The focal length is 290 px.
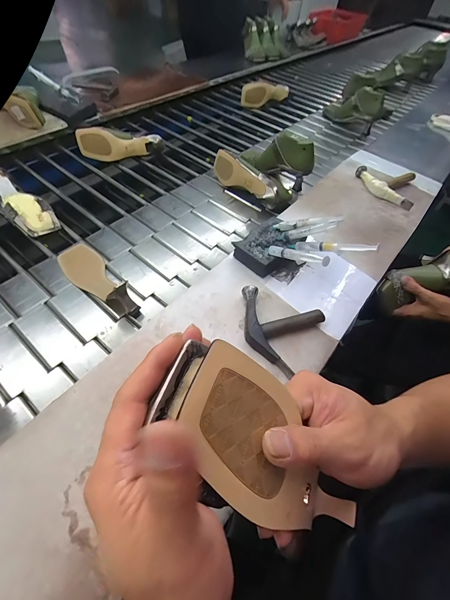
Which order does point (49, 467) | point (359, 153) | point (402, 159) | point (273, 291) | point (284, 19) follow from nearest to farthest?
point (49, 467) < point (273, 291) < point (359, 153) < point (402, 159) < point (284, 19)

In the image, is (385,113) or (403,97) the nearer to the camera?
(385,113)

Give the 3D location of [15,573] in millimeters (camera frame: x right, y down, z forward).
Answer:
(-203, 265, 277)

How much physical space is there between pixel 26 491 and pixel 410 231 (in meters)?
0.814

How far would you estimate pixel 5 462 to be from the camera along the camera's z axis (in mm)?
329

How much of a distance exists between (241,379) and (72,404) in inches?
11.65

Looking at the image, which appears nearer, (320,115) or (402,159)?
(402,159)

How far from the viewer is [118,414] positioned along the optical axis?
15.2cm

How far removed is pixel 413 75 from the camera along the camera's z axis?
4.938ft

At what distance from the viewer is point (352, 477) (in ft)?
0.615

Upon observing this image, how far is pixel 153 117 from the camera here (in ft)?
3.372

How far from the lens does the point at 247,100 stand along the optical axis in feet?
3.755

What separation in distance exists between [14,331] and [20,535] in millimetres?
304

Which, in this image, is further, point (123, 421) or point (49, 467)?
point (49, 467)

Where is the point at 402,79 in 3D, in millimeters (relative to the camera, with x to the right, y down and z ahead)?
(922, -1140, 1477)

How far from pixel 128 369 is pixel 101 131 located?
0.695 meters

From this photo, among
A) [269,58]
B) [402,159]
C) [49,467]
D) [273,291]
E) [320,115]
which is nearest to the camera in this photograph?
[49,467]

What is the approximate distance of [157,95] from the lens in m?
1.202

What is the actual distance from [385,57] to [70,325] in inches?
96.42

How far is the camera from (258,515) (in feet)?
0.540

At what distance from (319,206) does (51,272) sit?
603 millimetres

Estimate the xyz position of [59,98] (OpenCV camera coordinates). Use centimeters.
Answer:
(-51.4, -62.8, 88.7)

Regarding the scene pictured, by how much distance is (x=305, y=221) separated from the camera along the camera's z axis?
20.95 inches
